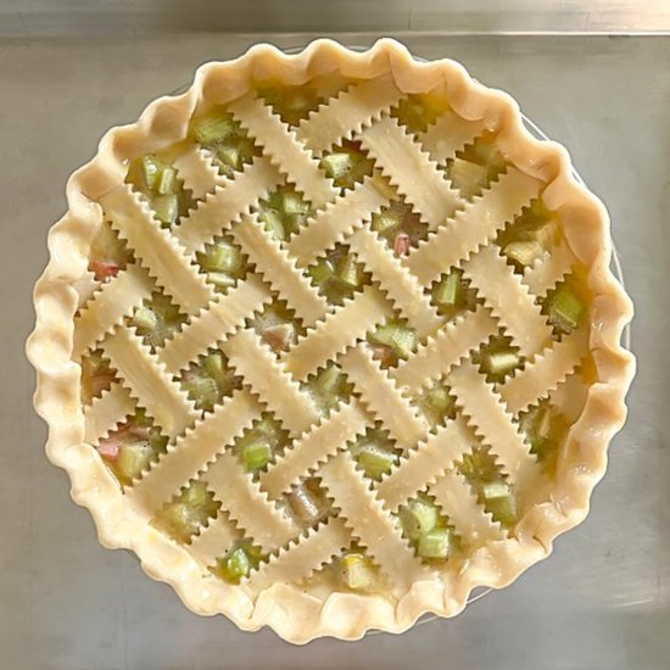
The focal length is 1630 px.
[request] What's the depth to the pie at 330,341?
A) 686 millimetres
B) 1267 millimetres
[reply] A
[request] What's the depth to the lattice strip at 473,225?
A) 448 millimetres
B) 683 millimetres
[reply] B
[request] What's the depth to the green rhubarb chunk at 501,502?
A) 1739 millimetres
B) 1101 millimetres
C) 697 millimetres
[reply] C
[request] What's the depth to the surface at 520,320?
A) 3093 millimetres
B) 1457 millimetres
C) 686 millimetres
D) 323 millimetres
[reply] C
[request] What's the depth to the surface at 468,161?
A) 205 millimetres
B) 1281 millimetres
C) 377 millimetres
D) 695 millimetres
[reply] D
